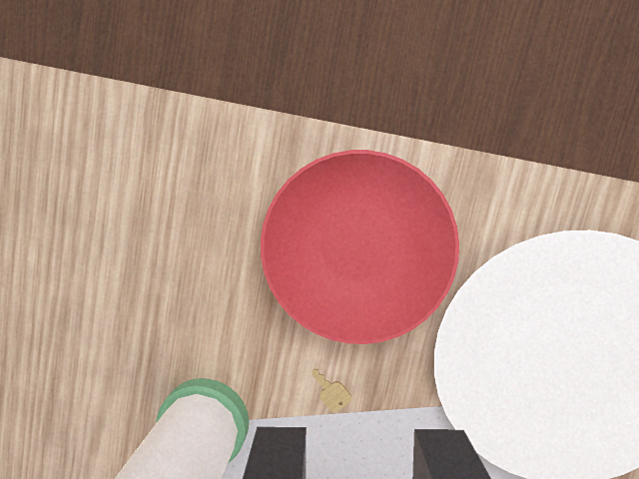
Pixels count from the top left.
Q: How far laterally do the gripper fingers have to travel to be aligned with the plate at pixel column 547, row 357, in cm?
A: 19.6cm to the right
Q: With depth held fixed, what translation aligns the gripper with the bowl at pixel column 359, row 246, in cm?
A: 2.2cm to the right / 1.7cm up
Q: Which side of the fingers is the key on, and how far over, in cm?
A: 0.2cm to the left
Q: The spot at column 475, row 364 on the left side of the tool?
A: nope
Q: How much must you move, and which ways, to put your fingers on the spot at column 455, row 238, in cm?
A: 9.7cm to the right / 3.1cm up / 26.8cm forward
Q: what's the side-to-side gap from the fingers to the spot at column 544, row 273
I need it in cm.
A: 18.5cm to the right
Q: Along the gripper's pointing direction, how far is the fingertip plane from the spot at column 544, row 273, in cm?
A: 30.0cm
